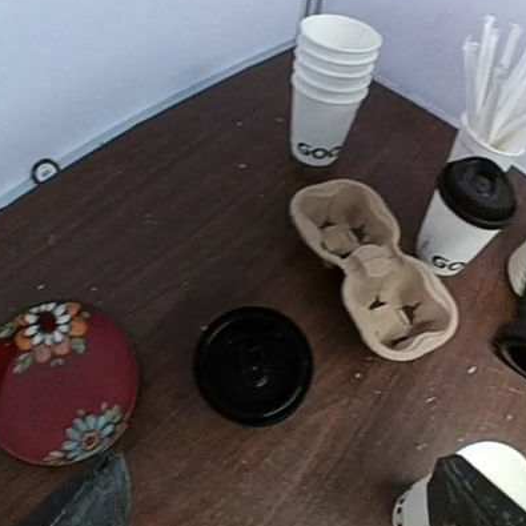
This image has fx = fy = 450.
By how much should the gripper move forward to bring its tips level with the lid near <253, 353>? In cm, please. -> 21.6 cm
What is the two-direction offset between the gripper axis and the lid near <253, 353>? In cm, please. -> Left: 2.0 cm, down: 12.7 cm
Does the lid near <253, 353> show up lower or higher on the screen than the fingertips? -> Higher
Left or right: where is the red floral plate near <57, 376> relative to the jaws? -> Left
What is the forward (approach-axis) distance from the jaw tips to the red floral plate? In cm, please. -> 21.8 cm
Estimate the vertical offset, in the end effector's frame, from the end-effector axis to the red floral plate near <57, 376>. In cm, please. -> Down: 16.6 cm
